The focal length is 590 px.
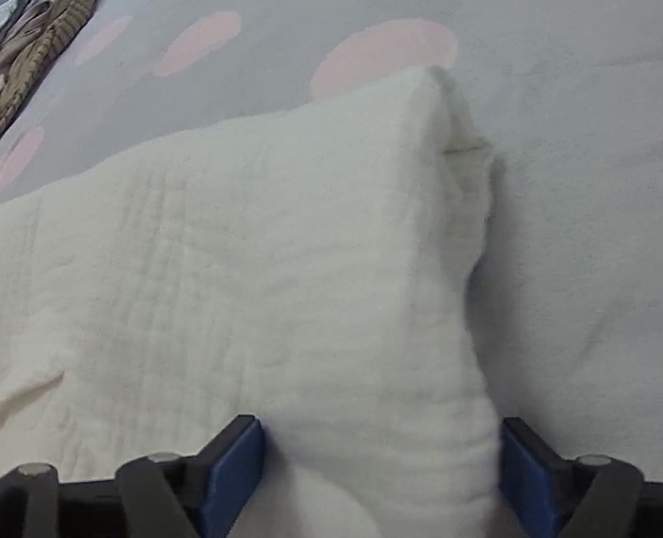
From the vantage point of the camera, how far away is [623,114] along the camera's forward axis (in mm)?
189

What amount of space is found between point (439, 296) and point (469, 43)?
17.3cm

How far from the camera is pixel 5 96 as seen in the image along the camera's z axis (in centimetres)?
54.7

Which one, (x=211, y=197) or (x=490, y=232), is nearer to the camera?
(x=211, y=197)

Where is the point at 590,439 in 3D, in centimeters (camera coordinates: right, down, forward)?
(6.6, 4.4, 13.9)

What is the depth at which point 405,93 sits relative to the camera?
5.92 inches

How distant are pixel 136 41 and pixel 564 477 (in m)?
0.481

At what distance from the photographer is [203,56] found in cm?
37.3

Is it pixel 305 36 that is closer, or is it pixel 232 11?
pixel 305 36

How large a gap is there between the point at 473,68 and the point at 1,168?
1.336 feet

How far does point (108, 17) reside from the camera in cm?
56.1

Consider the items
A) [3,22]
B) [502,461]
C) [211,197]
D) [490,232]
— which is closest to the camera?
[502,461]

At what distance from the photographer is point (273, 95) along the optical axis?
0.299 meters

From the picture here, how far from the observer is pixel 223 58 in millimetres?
354

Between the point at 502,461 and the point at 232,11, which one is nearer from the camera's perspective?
the point at 502,461

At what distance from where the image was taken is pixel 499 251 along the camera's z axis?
0.183 m

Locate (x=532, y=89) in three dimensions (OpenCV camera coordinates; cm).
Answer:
(7.7, -7.1, 21.7)

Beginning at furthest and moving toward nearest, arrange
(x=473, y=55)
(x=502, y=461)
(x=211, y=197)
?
(x=473, y=55) → (x=211, y=197) → (x=502, y=461)

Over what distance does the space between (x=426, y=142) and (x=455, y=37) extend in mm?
147

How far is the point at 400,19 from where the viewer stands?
289 mm

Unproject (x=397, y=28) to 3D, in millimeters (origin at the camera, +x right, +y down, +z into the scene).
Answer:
(32, -123, 286)

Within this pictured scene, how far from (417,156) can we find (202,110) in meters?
0.222

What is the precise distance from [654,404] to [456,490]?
7.1 cm
